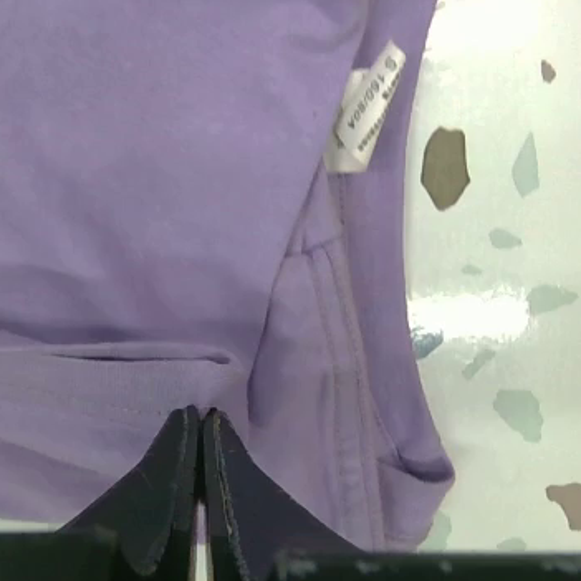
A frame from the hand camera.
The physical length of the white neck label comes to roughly 3.1 centimeters.
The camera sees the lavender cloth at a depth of 17.5 centimeters.
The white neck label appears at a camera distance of 15.3 centimeters.
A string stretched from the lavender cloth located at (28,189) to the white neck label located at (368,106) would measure 9.0 centimeters.
